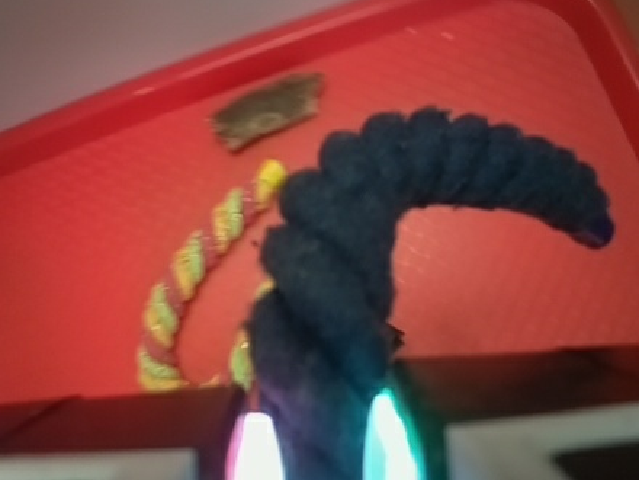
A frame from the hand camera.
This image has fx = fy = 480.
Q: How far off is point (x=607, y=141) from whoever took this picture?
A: 258 mm
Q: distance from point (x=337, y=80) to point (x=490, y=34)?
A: 93 mm
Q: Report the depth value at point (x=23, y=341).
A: 273 mm
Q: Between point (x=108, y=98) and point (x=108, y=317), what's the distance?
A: 128 mm
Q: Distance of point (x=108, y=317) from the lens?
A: 270 mm
